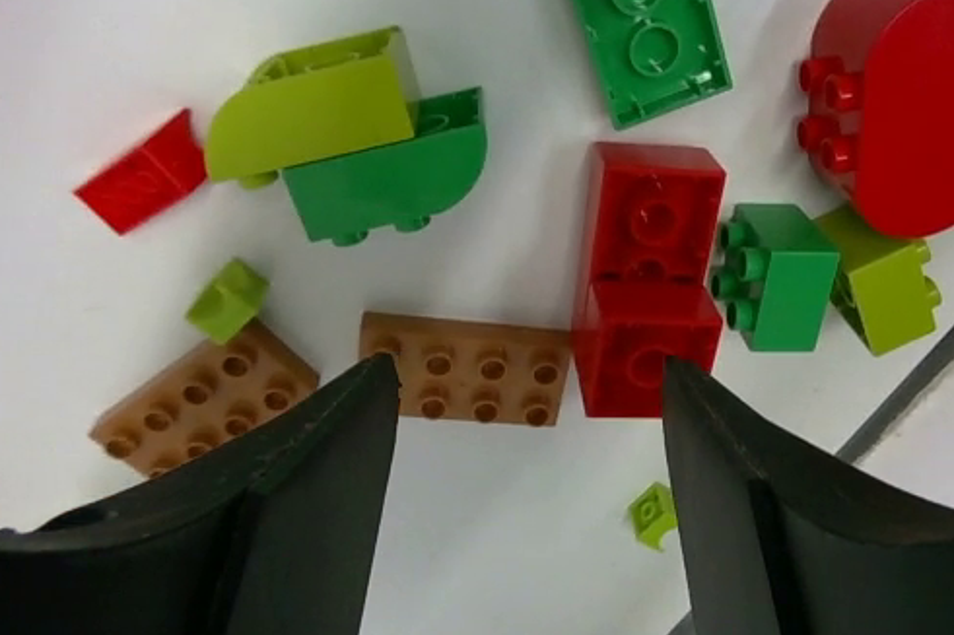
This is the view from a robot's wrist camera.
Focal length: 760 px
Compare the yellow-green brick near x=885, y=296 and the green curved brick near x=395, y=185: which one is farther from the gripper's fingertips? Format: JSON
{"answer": "yellow-green brick"}
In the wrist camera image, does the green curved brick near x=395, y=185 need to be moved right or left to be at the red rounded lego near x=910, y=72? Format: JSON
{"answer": "right"}
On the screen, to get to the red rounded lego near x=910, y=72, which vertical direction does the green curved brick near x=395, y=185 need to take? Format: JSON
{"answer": "up"}
